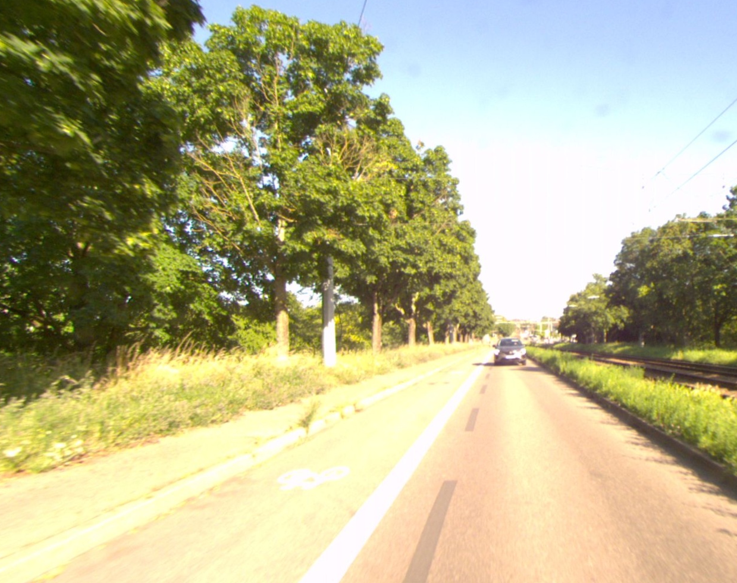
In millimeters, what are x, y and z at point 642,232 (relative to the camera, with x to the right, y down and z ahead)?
(29944, -6659, 54654)

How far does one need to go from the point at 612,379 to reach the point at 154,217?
34.7ft

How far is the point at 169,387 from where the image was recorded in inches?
441

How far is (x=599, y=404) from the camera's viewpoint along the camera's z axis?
439 inches

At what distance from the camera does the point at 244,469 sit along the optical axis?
739 cm

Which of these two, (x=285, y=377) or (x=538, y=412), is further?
(x=285, y=377)

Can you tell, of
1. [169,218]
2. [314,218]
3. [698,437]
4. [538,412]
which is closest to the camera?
[698,437]

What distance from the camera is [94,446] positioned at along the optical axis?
809 centimetres

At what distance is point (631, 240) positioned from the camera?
53.3 metres

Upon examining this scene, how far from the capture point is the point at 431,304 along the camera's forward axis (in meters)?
48.8

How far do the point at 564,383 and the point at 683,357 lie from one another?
14455 millimetres

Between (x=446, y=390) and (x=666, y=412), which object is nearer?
(x=666, y=412)

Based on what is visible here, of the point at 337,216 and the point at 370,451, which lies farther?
the point at 337,216

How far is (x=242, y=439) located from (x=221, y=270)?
11721 millimetres

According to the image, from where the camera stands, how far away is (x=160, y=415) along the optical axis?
9179 millimetres

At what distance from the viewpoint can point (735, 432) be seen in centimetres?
578

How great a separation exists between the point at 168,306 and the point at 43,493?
9.84 meters

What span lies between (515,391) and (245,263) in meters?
10.3

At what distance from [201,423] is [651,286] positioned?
4739 cm

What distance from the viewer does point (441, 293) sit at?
124ft

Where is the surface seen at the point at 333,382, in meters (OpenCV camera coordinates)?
(-0.82, 2.62, 15.96)

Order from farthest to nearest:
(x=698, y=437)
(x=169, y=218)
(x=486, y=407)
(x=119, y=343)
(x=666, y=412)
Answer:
1. (x=119, y=343)
2. (x=486, y=407)
3. (x=169, y=218)
4. (x=666, y=412)
5. (x=698, y=437)

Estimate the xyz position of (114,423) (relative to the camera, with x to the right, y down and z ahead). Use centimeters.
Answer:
(-343, 193, 869)
